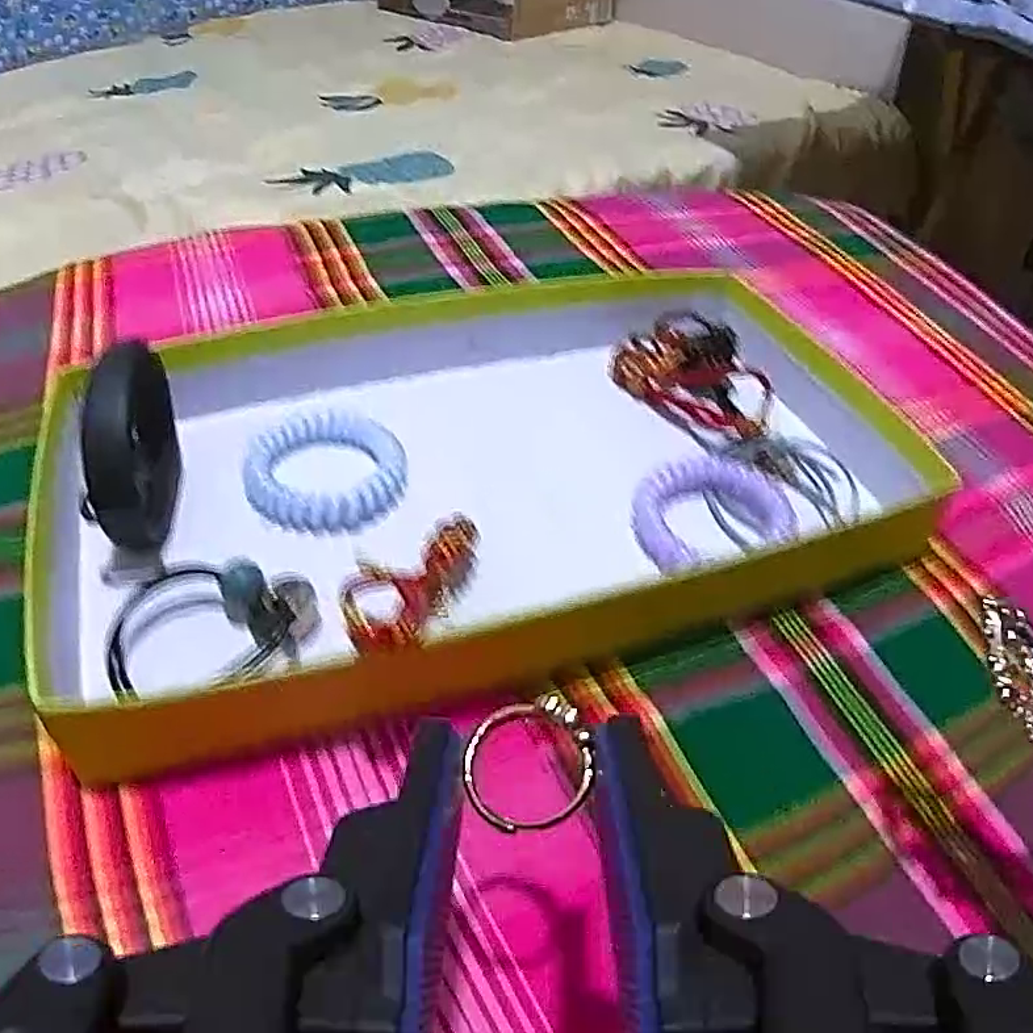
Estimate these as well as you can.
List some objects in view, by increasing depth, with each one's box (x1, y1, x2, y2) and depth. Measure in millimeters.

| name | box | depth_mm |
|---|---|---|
| black hair tie | [80, 339, 181, 556] | 205 |
| blue spiral hair tie | [243, 407, 407, 534] | 248 |
| purple spiral hair tie | [632, 453, 796, 573] | 268 |
| yellow shallow box | [25, 273, 958, 783] | 301 |

